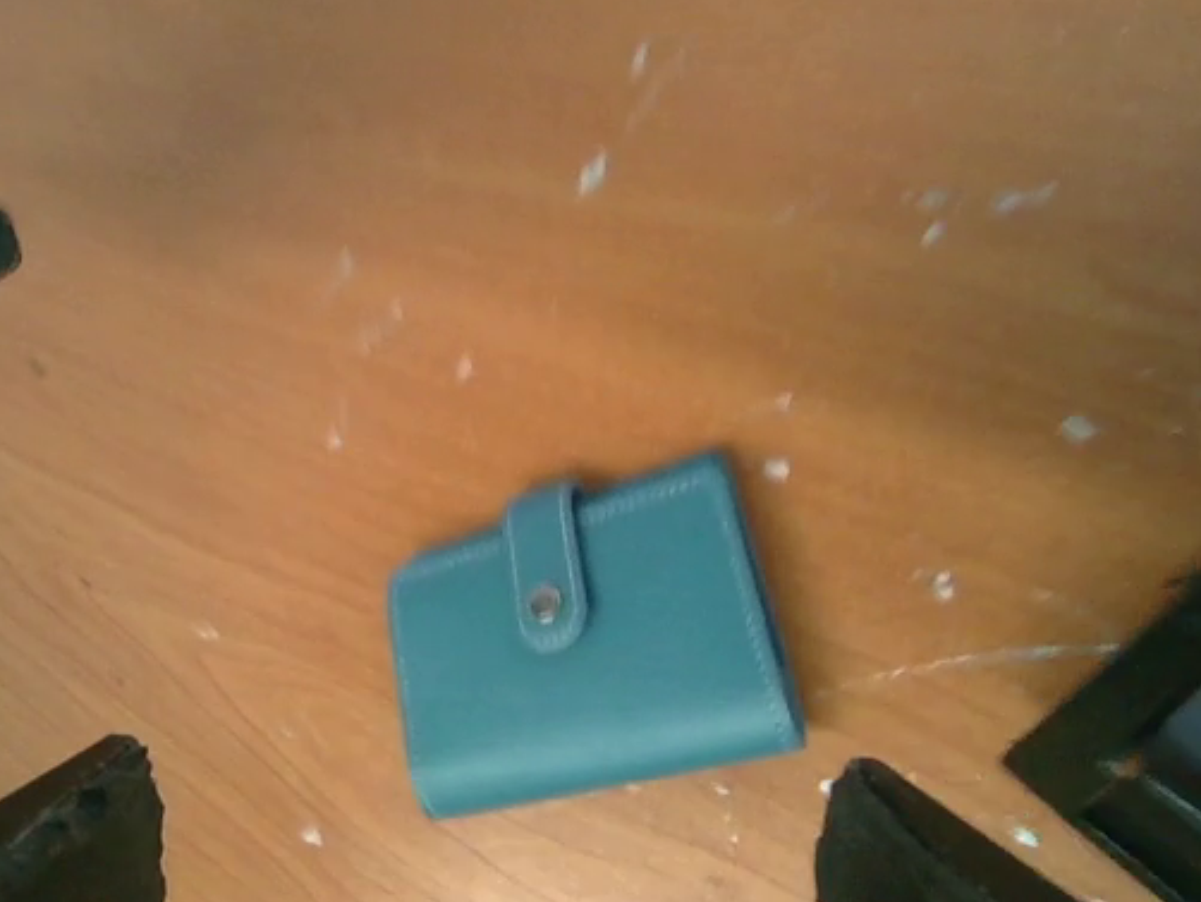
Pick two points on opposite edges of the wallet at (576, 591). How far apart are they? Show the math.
True size ≈ 7.8 cm
Edge pixels: (555, 483), (614, 784)
Size in pixels = √((614 − 555)² + (784 − 483)²) = 307 px
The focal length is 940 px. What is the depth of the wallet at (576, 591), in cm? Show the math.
Distance = focal length × true size / size in pixels = 940 × 7.8 / 307 = 23.9 cm
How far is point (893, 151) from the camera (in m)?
0.24
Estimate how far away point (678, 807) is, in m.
0.24
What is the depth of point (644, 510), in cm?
24.1
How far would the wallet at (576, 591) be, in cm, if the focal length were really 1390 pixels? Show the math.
Distance = focal length × true size / size in pixels = 1390 × 7.8 / 307 = 35.3 cm
